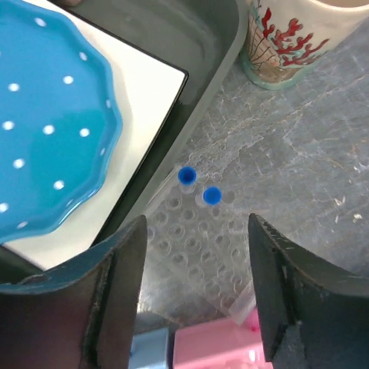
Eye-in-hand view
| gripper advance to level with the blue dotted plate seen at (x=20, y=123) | 11.7 cm |
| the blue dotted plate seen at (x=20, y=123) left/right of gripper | left |
